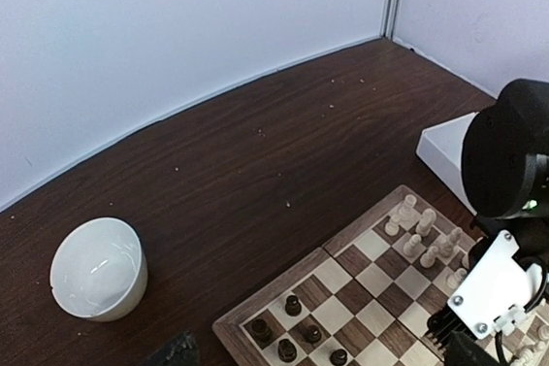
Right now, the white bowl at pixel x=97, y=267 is 0.340 m from the gripper tips.
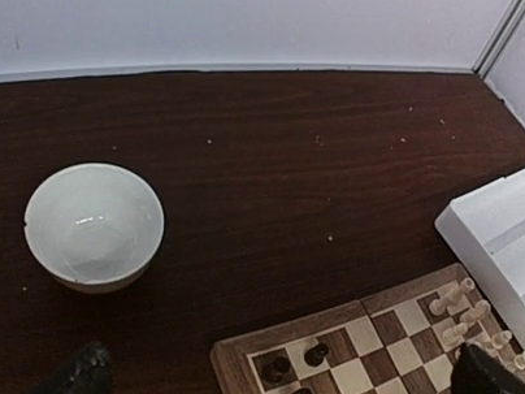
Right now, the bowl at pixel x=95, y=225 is 0.324 m from the gripper tips.
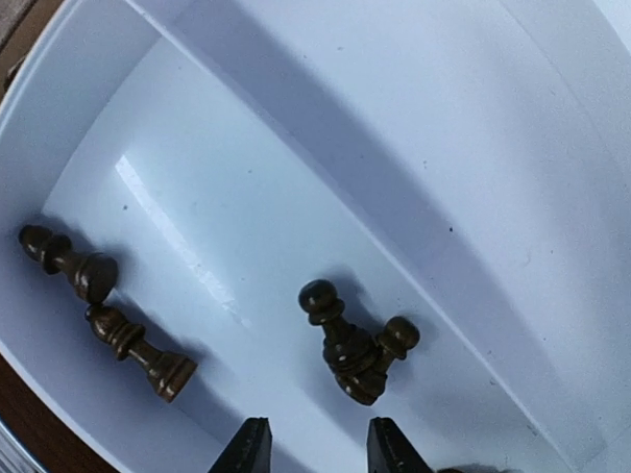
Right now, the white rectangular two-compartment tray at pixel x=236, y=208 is 0.070 m from the gripper tips.
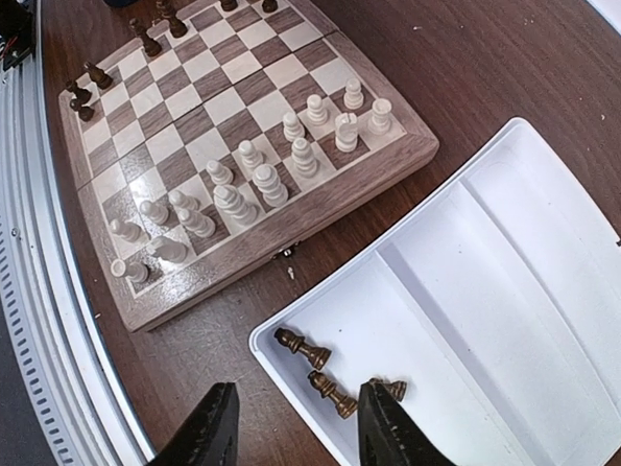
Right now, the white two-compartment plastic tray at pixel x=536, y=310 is 0.237 m from the gripper tips.
